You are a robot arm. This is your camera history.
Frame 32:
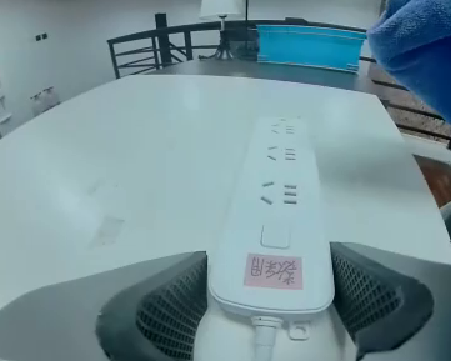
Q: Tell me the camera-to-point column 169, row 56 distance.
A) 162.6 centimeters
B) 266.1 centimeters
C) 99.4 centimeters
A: B
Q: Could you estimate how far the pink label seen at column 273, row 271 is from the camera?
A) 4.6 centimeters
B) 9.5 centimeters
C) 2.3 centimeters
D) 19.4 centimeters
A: B
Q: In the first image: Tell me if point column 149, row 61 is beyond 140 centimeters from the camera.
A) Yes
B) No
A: A
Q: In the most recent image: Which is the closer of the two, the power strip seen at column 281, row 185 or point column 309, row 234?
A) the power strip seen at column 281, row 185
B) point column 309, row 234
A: B
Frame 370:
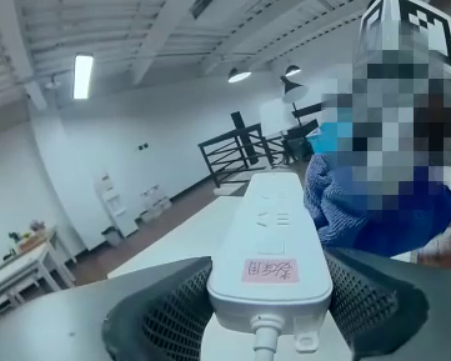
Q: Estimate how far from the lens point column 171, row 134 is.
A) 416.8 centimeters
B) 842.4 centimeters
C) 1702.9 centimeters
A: A
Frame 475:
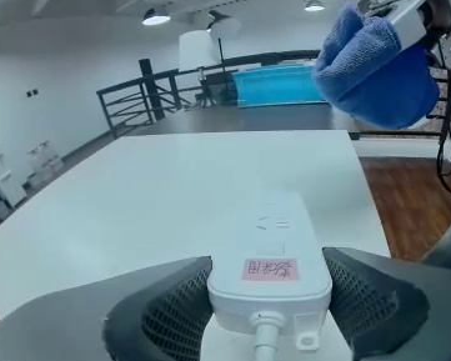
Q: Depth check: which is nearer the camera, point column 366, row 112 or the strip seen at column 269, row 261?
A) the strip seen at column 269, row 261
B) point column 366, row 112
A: A
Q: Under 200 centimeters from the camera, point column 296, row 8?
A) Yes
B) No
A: B
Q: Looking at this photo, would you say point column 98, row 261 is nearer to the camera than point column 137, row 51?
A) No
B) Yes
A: B
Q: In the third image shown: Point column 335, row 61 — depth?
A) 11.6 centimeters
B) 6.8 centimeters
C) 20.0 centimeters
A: A
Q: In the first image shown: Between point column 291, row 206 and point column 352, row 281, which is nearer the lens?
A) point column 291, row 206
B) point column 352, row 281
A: B
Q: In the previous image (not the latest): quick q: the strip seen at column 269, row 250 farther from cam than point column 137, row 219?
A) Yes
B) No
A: B
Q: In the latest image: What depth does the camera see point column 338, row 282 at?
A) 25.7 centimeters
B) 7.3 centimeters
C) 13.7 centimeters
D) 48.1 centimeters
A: B
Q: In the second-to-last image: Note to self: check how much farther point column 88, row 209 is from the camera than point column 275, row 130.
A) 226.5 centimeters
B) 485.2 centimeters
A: A
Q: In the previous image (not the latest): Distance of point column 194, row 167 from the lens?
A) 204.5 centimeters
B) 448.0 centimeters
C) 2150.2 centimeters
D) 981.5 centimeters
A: B
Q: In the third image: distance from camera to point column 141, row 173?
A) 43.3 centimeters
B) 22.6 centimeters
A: A
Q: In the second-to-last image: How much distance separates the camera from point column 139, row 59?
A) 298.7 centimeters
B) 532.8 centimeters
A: A
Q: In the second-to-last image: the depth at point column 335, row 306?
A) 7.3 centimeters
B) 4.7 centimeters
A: A
